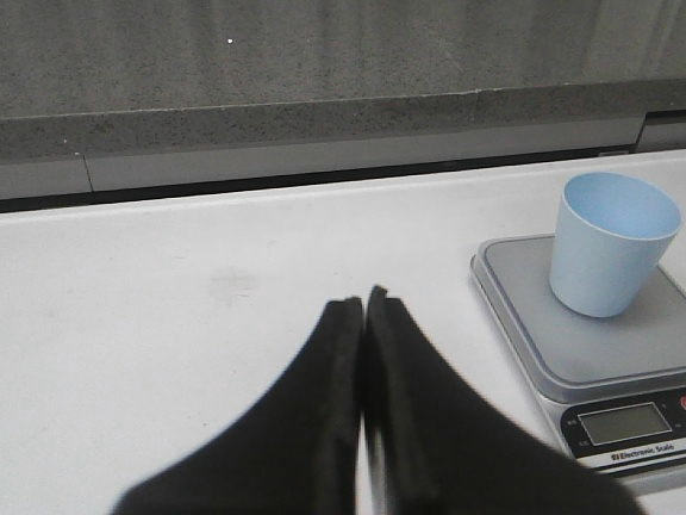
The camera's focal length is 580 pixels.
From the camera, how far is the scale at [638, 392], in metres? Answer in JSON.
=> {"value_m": 0.387}
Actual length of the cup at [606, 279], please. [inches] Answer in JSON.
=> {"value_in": 3.9}
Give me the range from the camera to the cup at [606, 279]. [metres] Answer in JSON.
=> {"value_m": 0.388}
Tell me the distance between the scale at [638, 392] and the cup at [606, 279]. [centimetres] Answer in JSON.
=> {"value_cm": 7.7}
